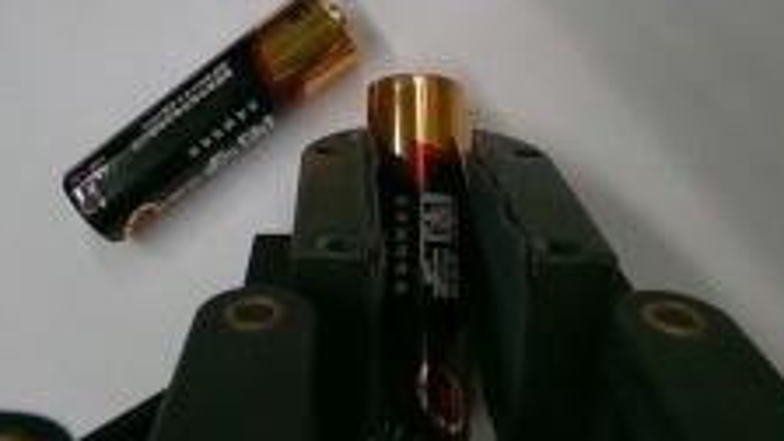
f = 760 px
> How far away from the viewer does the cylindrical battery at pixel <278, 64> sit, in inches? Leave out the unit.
4.5
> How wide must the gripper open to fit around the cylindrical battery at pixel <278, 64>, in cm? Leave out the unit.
1.3
